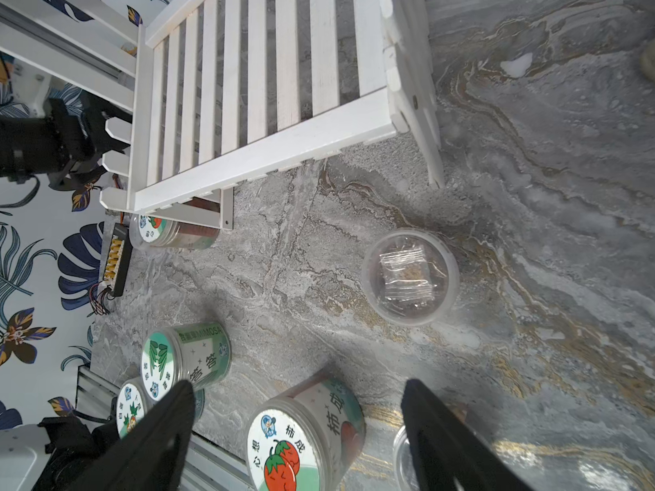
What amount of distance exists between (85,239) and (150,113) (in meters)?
0.552

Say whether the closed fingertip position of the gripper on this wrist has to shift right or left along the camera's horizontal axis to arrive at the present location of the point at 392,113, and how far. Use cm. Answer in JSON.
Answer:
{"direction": "right", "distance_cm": 4.1}

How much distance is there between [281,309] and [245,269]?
81 mm

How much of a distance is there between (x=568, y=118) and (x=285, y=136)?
8.73 inches

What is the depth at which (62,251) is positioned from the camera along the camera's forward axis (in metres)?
0.598

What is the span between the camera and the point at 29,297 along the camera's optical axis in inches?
21.54

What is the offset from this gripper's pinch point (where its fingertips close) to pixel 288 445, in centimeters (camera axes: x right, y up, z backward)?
(-2.4, -10.5, -13.2)

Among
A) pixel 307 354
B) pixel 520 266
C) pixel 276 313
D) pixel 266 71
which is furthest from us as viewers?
pixel 276 313

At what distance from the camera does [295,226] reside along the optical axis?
0.347m

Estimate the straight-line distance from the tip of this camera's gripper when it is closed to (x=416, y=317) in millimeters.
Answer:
135

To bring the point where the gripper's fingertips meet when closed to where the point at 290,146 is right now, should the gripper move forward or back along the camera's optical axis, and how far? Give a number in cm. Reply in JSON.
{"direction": "forward", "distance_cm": 8.6}

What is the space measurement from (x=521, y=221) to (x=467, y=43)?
0.529 ft

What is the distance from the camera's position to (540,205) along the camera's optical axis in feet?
0.773

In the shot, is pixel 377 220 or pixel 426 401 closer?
pixel 426 401

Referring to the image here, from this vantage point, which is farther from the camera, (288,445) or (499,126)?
(499,126)

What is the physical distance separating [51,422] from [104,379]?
201mm

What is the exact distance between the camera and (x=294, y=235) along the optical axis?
34.7 centimetres

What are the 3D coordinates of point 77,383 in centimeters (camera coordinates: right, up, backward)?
(-60.5, -31.2, -61.4)

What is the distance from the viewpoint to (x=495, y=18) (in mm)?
257

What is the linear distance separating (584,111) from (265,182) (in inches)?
12.63

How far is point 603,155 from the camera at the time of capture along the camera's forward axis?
221 millimetres

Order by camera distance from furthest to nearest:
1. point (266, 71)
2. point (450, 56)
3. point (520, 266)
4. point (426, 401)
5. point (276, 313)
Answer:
point (276, 313)
point (450, 56)
point (520, 266)
point (266, 71)
point (426, 401)

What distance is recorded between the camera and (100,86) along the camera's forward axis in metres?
0.259

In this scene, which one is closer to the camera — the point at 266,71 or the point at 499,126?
the point at 266,71

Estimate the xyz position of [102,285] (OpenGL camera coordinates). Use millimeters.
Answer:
(-479, -80, -540)

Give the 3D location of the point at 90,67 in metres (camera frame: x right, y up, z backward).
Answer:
(-0.243, 0.170, -0.255)

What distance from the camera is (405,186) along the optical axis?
28.7 centimetres
